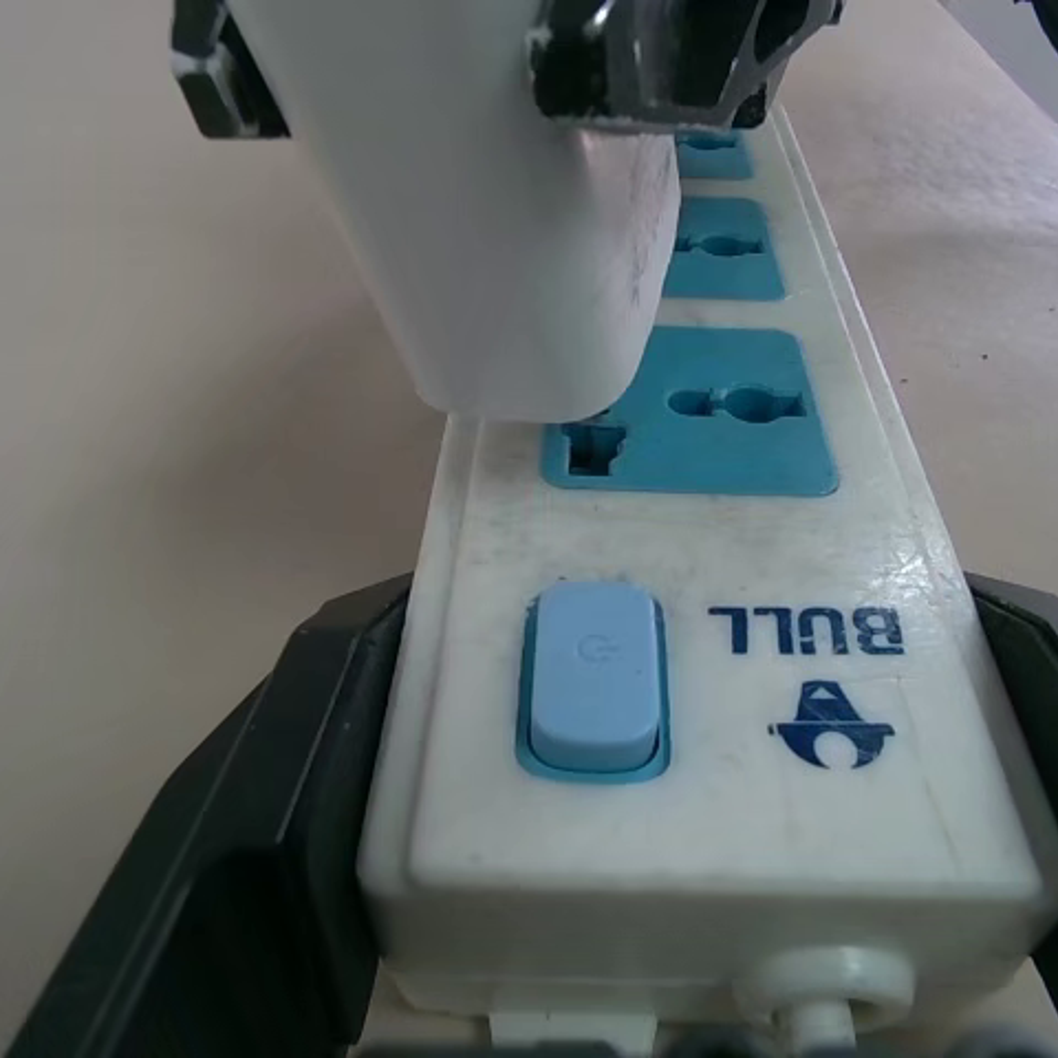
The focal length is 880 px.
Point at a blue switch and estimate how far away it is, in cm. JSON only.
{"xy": [594, 726], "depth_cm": 6.8}
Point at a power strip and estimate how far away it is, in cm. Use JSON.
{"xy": [838, 854], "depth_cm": 6.6}
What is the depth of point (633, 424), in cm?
10.1
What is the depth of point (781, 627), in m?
0.08
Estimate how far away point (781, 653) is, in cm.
7.9
